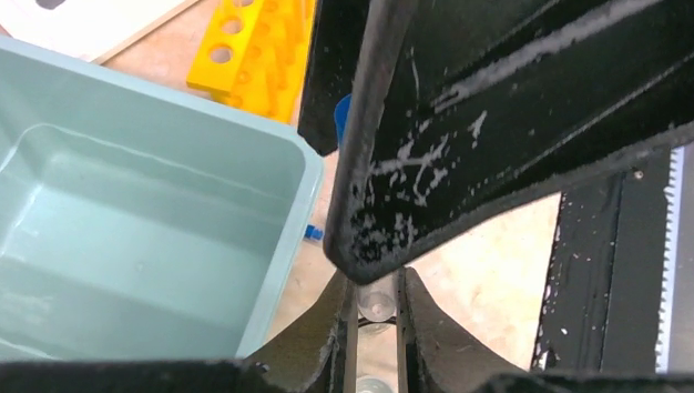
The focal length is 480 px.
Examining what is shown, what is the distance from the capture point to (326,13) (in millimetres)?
120

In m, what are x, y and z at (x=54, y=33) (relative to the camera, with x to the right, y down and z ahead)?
(-0.305, -0.169, 0.525)

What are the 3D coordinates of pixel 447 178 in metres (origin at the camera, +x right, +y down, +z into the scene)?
(0.017, -0.003, 0.078)

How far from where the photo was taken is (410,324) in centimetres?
9.8

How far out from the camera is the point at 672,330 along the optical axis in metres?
0.442

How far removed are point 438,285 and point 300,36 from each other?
11.79 inches

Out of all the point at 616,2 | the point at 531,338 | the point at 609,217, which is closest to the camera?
the point at 616,2

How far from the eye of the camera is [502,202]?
3.16 inches

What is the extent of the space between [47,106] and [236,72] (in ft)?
0.507

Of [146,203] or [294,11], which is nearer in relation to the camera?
[146,203]

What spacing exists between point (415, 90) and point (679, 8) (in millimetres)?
40

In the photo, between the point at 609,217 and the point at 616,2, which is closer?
the point at 616,2

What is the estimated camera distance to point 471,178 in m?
0.078

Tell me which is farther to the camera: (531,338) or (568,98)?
(531,338)

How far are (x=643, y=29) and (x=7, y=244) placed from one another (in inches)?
20.15

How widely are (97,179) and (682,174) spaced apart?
0.610 m

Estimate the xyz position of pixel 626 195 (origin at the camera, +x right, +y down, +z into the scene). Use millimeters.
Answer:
(299, -1, 491)

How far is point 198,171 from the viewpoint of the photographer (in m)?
0.435

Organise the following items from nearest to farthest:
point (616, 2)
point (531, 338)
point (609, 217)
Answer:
point (616, 2) → point (531, 338) → point (609, 217)

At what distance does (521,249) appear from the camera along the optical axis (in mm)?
470

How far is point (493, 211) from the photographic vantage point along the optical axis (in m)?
0.081

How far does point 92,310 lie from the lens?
0.425m

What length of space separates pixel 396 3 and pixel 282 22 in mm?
482
